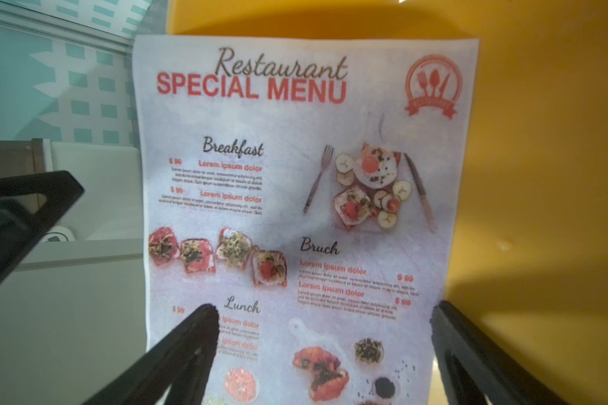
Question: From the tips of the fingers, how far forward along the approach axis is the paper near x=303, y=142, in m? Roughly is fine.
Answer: 0.04 meters

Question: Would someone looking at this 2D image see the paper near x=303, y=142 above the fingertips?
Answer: yes

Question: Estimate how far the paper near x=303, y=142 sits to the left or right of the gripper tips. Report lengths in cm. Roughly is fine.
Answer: 1 centimeter left

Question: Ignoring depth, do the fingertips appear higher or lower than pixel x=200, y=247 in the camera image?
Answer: lower

